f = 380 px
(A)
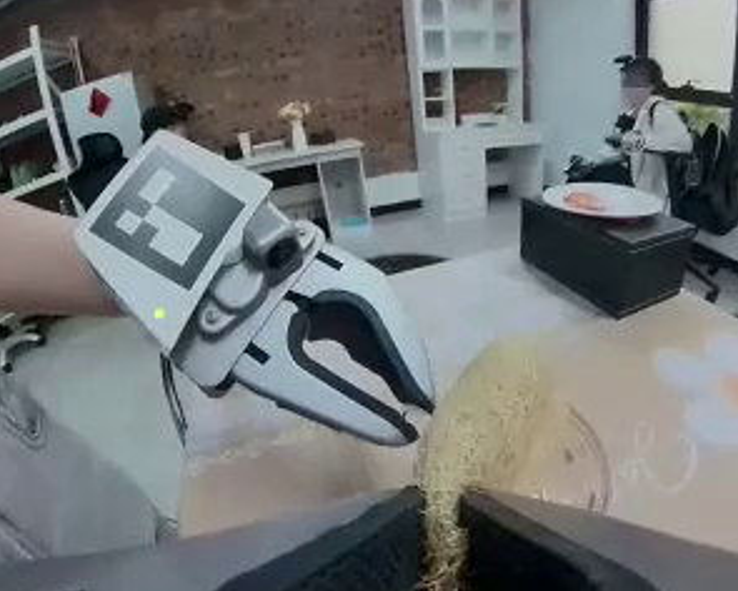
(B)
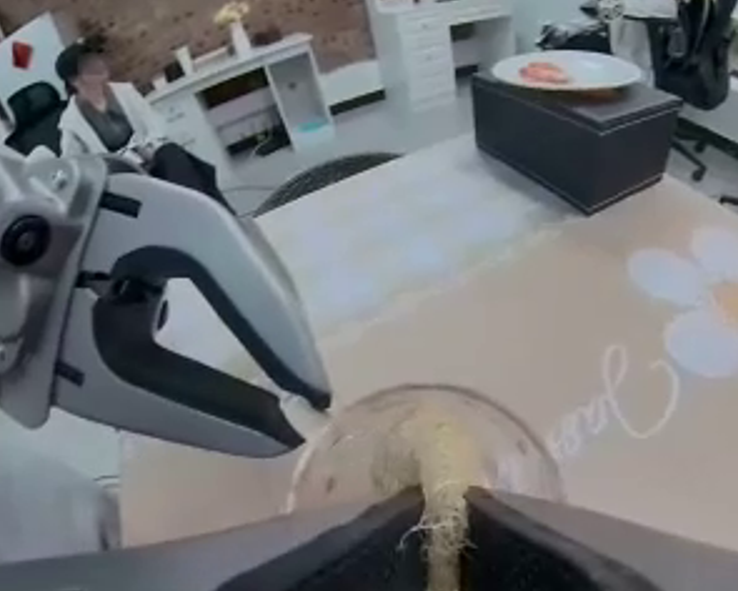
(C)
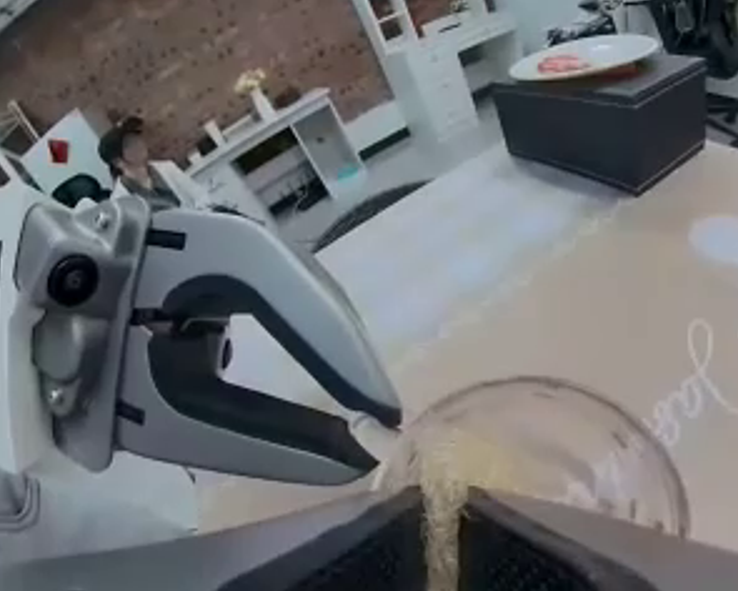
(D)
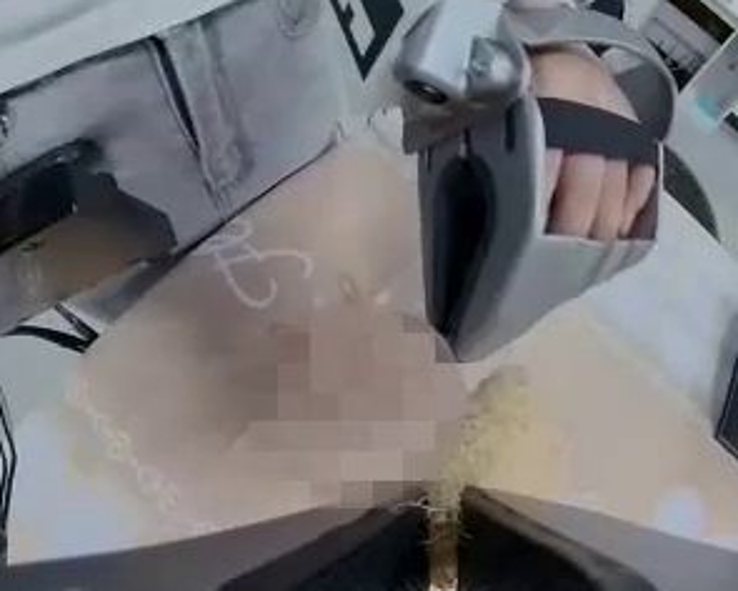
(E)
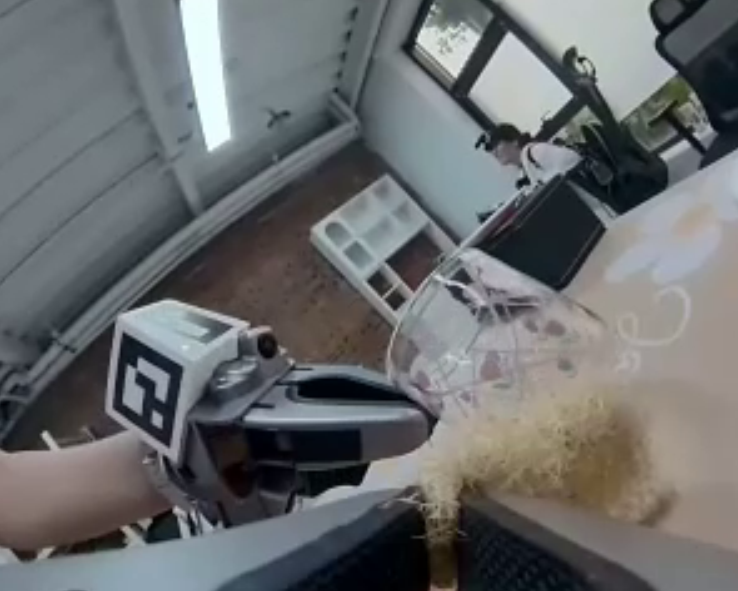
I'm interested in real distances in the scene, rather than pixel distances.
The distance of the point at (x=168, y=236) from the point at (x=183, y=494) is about 376 cm.
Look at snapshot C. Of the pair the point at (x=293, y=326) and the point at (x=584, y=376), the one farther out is the point at (x=584, y=376).
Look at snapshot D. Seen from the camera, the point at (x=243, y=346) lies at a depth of 27 cm.
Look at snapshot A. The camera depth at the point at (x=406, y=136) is 321 cm.
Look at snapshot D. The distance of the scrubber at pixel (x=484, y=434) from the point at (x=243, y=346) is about 19 cm.
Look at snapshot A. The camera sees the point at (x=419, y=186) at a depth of 337 cm.
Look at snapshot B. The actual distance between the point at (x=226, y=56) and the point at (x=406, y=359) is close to 306 cm.
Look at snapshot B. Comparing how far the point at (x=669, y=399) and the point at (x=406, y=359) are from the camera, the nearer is the point at (x=669, y=399).
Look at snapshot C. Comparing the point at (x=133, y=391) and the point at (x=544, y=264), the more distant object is the point at (x=544, y=264).
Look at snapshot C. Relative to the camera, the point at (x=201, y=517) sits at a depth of 27 cm.
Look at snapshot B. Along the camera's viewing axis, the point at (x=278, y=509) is 21 cm out.
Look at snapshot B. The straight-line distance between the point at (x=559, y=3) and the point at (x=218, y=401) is 327 cm.
